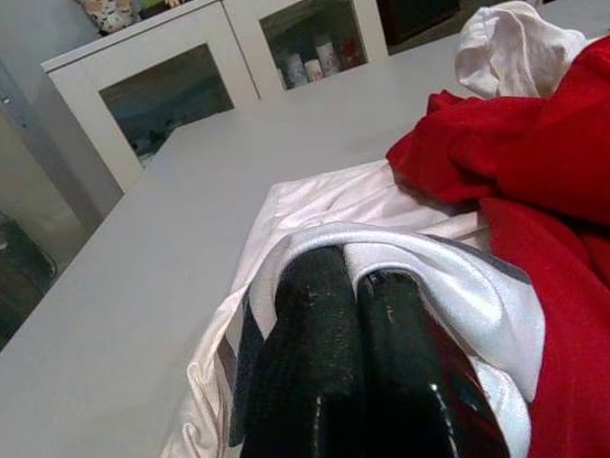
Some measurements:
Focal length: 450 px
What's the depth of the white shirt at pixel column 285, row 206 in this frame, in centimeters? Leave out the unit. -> 41.7
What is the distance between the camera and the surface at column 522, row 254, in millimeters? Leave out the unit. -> 217
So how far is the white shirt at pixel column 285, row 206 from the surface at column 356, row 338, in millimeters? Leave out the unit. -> 355
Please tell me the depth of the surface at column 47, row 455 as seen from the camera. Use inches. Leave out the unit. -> 10.2
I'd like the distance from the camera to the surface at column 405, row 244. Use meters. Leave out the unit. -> 0.093
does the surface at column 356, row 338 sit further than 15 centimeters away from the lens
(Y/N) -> N
